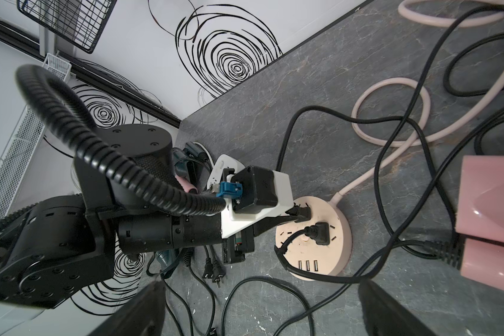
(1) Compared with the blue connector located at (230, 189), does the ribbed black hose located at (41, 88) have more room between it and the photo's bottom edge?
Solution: yes
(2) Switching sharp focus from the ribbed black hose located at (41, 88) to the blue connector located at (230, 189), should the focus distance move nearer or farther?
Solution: farther
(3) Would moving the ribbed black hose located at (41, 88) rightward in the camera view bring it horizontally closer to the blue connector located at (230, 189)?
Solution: yes
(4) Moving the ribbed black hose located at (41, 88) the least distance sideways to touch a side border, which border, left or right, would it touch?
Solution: left
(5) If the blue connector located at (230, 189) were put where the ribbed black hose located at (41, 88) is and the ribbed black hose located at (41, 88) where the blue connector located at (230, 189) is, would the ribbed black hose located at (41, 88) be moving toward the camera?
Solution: no
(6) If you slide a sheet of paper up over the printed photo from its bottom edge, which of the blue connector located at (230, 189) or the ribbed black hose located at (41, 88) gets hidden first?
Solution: the blue connector
